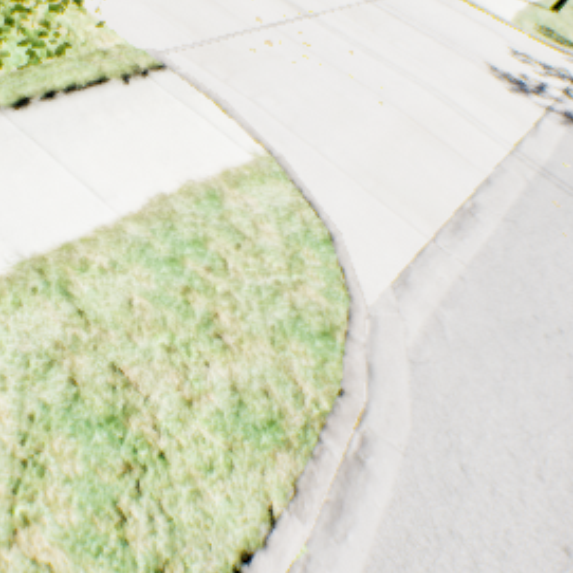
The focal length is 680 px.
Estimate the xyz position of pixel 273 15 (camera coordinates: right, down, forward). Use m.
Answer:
(-0.19, -3.61, 8.78)

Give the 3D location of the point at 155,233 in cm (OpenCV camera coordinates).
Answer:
(-90, -37, 449)

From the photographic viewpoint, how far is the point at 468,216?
283 inches

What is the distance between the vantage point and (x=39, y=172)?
4307 mm

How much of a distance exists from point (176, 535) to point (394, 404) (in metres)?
1.96

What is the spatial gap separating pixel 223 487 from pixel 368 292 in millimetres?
2359

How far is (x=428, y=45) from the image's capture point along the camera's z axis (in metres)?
10.8

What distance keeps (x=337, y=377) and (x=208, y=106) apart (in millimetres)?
2900

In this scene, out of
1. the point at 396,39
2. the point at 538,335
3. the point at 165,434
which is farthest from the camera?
the point at 396,39

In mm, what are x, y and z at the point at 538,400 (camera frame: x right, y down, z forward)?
(1790, 803, 5545)

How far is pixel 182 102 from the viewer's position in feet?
19.3

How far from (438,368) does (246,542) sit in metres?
2.32

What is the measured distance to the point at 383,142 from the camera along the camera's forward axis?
742 cm

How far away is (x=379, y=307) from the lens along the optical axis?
5350mm

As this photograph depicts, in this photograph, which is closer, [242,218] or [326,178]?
[242,218]

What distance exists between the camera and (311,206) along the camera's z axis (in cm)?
572

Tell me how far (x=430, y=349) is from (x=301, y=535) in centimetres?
216

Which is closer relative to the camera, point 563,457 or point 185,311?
point 185,311

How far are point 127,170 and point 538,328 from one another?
3752 millimetres

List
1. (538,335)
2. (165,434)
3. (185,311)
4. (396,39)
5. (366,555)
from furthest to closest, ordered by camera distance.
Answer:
(396,39)
(538,335)
(185,311)
(366,555)
(165,434)

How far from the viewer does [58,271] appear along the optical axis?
382cm

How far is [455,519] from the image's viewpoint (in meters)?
4.31

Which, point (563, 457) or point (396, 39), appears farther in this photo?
point (396, 39)
